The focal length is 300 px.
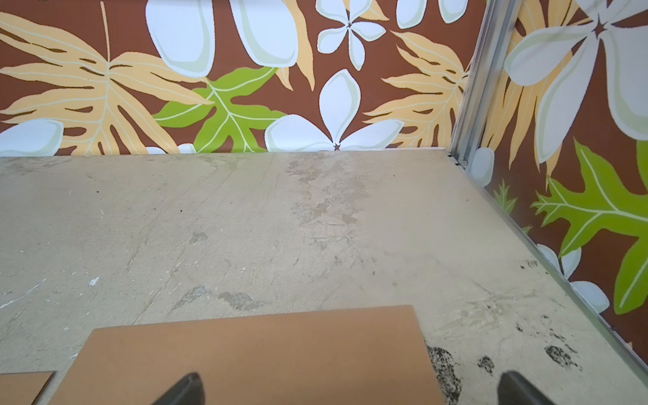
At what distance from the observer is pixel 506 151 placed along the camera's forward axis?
1.256ft

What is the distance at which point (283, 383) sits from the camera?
19.6cm

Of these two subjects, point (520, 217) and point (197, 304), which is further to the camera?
point (520, 217)

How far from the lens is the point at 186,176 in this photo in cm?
40.5

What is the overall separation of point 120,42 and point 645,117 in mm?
556

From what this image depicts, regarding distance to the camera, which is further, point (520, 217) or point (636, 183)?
point (520, 217)

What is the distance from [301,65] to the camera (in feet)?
1.41

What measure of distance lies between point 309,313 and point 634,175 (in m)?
0.29

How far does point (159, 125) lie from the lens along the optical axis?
1.527 ft

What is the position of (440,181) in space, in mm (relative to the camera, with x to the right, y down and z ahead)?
(168, -27, 412)

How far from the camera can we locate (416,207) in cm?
36.6

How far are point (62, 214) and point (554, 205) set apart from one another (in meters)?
0.53

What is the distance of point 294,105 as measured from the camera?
45.9 centimetres

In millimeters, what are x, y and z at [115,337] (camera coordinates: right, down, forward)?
(-149, 91, 225)

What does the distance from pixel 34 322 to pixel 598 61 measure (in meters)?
0.51

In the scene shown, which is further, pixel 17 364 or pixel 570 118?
pixel 570 118

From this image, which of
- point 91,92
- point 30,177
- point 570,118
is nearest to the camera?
point 570,118

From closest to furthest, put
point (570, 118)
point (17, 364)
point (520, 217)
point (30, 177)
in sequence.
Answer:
point (17, 364) < point (570, 118) < point (520, 217) < point (30, 177)

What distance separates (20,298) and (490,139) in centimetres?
53.3

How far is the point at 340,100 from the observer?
0.45 m

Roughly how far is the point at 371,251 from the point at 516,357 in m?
0.15

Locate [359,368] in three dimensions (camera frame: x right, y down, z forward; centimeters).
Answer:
(2.6, 10.9, 20.3)

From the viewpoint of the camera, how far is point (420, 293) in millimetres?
255
